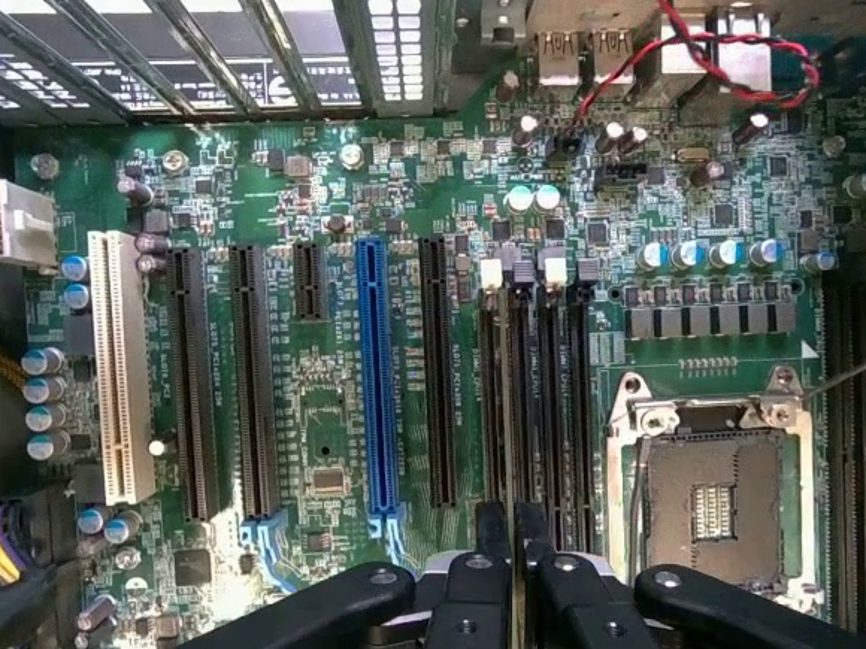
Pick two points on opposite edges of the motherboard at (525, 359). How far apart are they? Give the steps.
Actual size ~ 27.0 cm
Opposite edges: (38, 395), (824, 338)
Size in the image = sqrt((824 - 38)**2 + (395 - 338)**2) = 788 px
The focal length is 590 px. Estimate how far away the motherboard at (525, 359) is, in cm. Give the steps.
Distance = focal length * actual size / size in the image = 590 * 27.0 / 788 = 20.2 cm
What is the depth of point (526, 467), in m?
0.204
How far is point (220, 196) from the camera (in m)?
0.198
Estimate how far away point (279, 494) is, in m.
0.202
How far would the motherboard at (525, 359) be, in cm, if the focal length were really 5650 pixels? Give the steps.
Distance = focal length * actual size / size in the image = 5650 * 27.0 / 788 = 193.6 cm
